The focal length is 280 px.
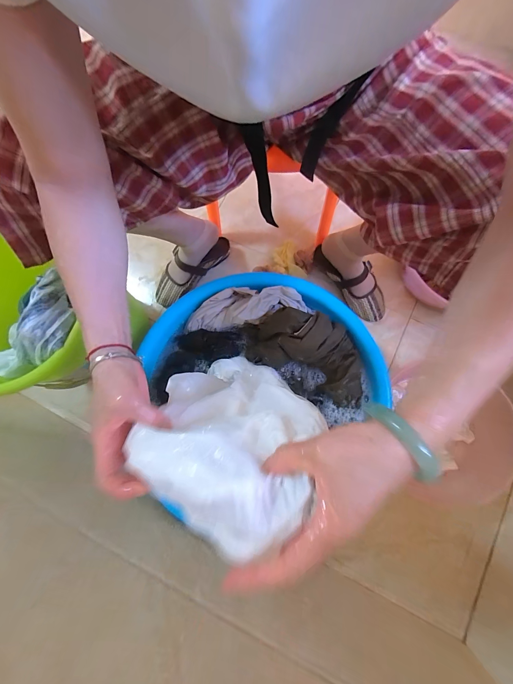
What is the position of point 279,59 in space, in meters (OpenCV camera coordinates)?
(0.014, -0.180, 0.177)

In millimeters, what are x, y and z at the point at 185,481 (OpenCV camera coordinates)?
(-59, 116, 232)

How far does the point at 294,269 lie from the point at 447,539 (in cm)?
74.1

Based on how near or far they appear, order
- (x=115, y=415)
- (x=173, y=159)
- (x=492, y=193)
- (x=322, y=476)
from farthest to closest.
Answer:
1. (x=173, y=159)
2. (x=492, y=193)
3. (x=115, y=415)
4. (x=322, y=476)

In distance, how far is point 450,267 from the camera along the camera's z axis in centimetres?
46.1

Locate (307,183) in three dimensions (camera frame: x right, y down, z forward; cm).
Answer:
(14.5, -44.6, 78.8)

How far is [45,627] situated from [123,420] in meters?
0.198

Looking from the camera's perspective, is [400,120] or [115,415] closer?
[115,415]

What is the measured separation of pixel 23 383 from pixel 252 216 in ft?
2.111

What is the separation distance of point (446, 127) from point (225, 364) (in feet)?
1.545

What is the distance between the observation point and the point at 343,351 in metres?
0.547

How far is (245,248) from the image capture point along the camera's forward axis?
2.559ft

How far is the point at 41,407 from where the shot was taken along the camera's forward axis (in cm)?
68.7

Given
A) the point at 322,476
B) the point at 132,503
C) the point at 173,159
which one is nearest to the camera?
the point at 322,476

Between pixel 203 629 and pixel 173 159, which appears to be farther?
pixel 173 159

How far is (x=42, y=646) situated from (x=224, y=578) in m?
0.248

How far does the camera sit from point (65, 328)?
1.403 ft

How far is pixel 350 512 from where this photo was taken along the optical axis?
18.6cm

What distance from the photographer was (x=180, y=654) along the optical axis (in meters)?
0.294

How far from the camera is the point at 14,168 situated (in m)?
0.315

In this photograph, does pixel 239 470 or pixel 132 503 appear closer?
pixel 239 470

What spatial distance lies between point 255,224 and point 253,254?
83 mm

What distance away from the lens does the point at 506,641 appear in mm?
523
